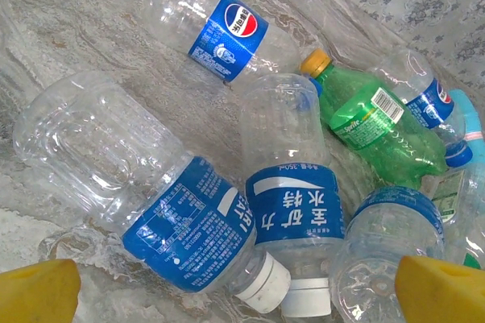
Query: The green bottle at (366, 115) is where the blue label at (197, 225) needs to go. Does it have to move closer to the camera or farther from the camera?
1: closer
2: farther
Result: 2: farther
Query: If the gripper were moved 10cm forward, would its fingertips stop short of the yellow cap at (317, 61)?
1: No
2: Yes
Result: 2: Yes
Query: To get the green bottle at (366, 115) to the horizontal middle of the wrist-camera image, which way does it need to be moved sideways?
1: right
2: left
Result: 2: left
